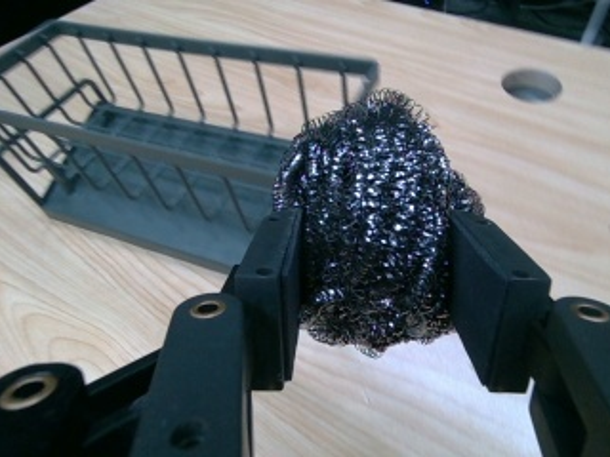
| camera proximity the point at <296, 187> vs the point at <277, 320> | The point at <277, 320> |
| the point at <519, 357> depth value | 7 cm |
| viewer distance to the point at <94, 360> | 25 cm |
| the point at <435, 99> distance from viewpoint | 35 cm |
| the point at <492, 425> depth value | 19 cm |
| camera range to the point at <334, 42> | 42 cm |
